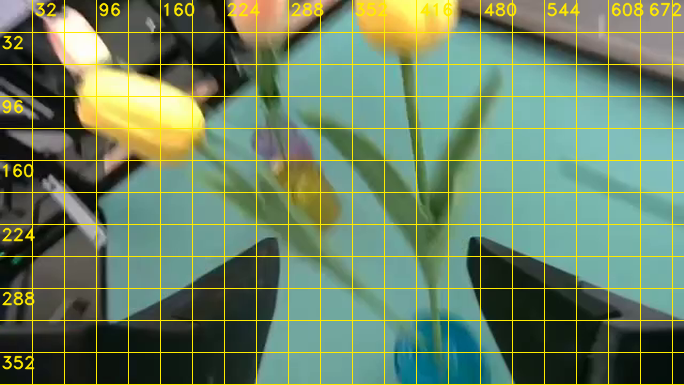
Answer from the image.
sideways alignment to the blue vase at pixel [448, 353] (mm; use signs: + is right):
57
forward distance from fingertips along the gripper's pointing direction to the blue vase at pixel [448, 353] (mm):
89
